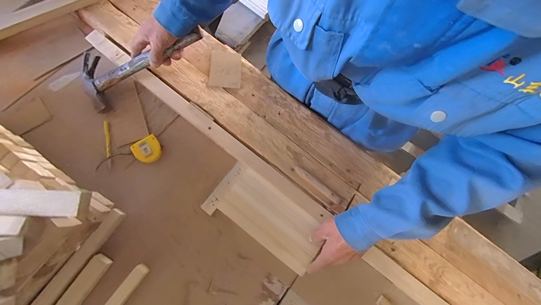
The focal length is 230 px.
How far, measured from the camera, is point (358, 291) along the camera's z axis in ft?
1.63

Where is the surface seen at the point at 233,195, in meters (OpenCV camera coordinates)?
(-0.077, 0.090, 0.476)

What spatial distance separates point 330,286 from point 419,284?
181mm

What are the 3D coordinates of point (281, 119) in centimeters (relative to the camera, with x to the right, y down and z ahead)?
(2.5, -7.9, 54.7)

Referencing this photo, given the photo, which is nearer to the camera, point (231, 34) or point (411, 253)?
point (411, 253)

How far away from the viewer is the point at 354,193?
1.681 feet

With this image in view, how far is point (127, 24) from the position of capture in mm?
545

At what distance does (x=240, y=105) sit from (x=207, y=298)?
0.41 m

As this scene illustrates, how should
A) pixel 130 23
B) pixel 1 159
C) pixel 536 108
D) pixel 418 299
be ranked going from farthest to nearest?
pixel 130 23
pixel 418 299
pixel 1 159
pixel 536 108

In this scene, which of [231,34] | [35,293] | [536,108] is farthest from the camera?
[231,34]

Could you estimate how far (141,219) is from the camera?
48.1 cm

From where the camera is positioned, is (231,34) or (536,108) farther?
(231,34)

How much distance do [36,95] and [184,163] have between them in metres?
0.35

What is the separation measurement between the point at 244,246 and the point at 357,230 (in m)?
0.24

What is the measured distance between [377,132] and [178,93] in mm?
440

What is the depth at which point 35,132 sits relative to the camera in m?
0.48

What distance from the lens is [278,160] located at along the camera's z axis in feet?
1.65

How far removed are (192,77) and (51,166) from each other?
32.5 centimetres

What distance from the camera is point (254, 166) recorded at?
0.50 metres

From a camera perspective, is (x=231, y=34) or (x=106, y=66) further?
(x=231, y=34)

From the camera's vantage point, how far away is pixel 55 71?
517mm

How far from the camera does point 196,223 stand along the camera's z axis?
50.7 cm

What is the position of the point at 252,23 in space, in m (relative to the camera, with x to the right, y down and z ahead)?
(-0.111, -0.806, 1.424)
